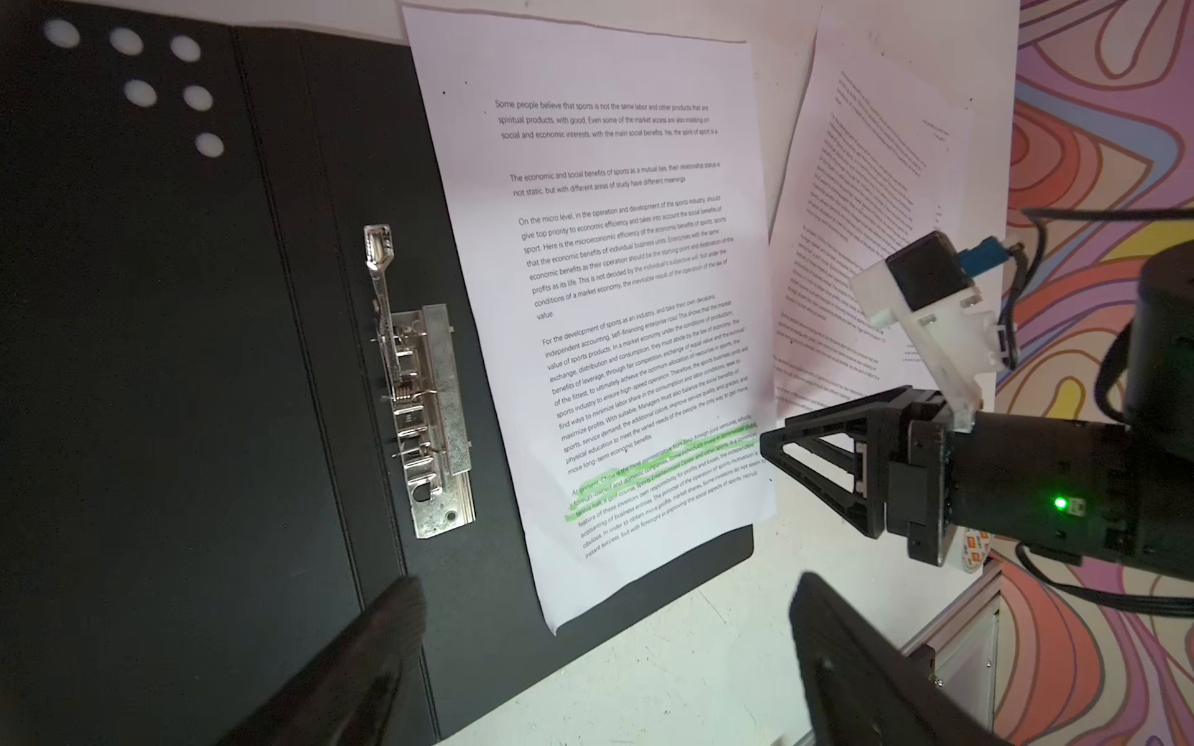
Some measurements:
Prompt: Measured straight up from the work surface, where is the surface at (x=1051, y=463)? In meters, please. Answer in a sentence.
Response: Relative to the work surface, the height of the surface at (x=1051, y=463) is 0.151 m.

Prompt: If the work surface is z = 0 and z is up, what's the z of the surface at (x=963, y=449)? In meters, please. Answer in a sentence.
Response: The surface at (x=963, y=449) is 0.122 m above the work surface.

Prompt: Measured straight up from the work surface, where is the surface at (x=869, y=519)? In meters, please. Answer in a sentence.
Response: The surface at (x=869, y=519) is 0.095 m above the work surface.

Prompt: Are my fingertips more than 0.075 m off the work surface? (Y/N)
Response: Y

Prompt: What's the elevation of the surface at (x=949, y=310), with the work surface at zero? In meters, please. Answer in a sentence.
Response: Measured up from the work surface, the surface at (x=949, y=310) is at 0.111 m.

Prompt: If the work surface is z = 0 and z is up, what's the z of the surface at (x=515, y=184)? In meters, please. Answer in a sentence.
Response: Relative to the work surface, the height of the surface at (x=515, y=184) is 0.000 m.

